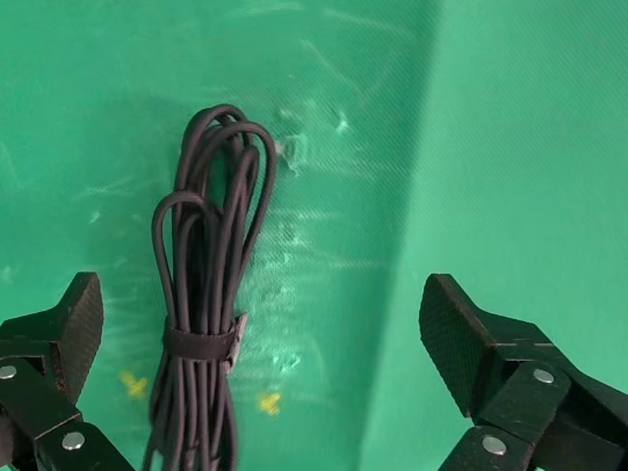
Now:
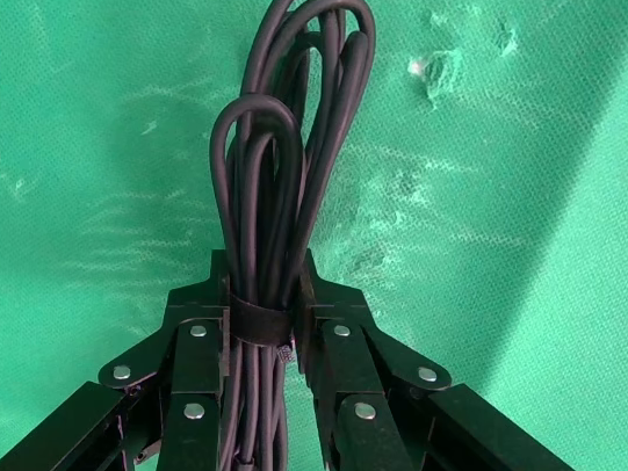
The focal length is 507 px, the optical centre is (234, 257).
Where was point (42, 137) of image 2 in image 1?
[18, 234]
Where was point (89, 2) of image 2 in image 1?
[40, 137]
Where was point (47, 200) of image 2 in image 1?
[27, 278]
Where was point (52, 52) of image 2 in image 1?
[18, 174]
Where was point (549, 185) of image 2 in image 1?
[391, 218]
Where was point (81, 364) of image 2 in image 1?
hidden
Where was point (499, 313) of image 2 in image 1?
[376, 317]
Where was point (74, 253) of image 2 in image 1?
hidden
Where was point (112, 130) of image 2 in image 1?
[67, 222]
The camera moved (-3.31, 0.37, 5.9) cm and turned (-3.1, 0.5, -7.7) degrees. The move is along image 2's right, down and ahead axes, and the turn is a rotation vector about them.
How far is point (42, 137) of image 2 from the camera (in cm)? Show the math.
Same point in image 1: (18, 234)
Lens distortion: small
Corrected for the turn = (18, 234) rotated by (3.1, -0.5, 7.7) degrees = (18, 177)
Disparity in y = 177 - 137 = 40 px
Pixels from centre = 177 - 257 = -80 px
Depth = (focal length * move down - pixels from centre * move ahead) / disparity = (507 * 0.37 - (-80) * 5.9) / 40 = (187.59 - (-472)) / 40 = 659.59 / 40 = 16.5 cm
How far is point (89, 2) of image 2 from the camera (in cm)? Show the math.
Same point in image 1: (40, 137)
Lens distortion: small
Corrected for the turn = (40, 137) rotated by (3.1, -0.5, 7.7) degrees = (52, 81)
Disparity in y = 81 - 2 = 79 px
Pixels from centre = 81 - 257 = -176 px
Depth = (focal length * move down - pixels from centre * move ahead) / disparity = (507 * 0.37 - (-176) * 5.9) / 79 = (187.59 - (-1038.4)) / 79 = 1225.99 / 79 = 15.5 cm
